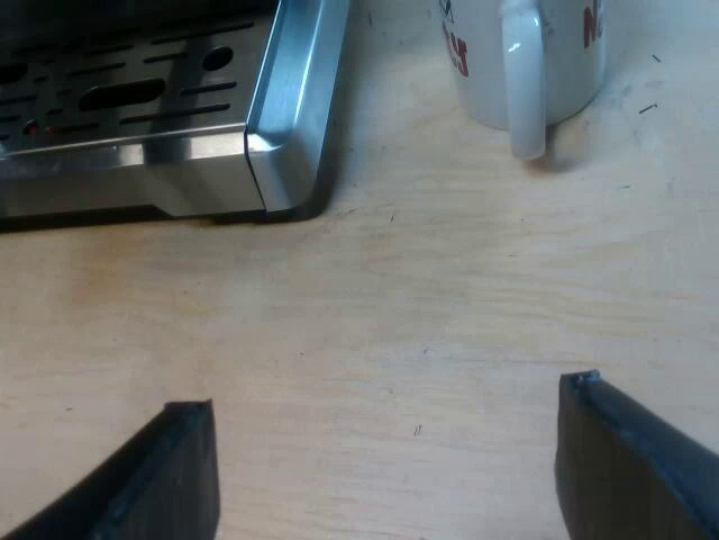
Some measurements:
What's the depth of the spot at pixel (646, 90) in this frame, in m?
0.358 m.
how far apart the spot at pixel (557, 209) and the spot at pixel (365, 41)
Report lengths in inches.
7.4 in.
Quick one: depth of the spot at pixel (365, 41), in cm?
44.3 cm.
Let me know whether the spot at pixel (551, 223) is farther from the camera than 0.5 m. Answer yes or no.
No.
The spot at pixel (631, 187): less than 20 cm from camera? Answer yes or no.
No.
